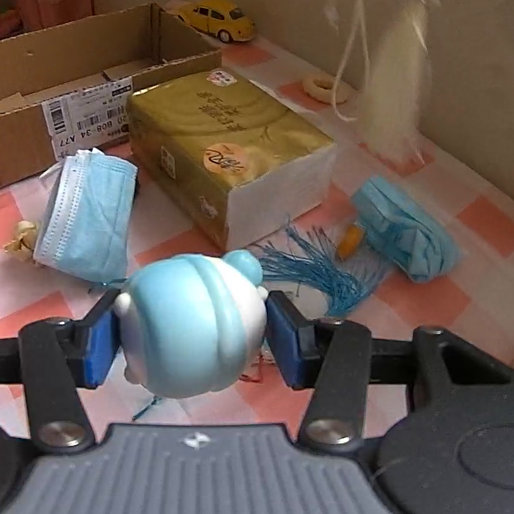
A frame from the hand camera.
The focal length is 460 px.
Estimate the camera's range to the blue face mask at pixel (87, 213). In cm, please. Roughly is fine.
27cm
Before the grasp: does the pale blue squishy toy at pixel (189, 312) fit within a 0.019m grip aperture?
No
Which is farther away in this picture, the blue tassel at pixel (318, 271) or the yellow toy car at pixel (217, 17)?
The yellow toy car
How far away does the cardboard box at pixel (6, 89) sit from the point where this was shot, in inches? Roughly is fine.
17in
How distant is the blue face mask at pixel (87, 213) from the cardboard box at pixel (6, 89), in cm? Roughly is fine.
23cm
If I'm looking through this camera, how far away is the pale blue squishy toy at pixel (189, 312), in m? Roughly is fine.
0.12m
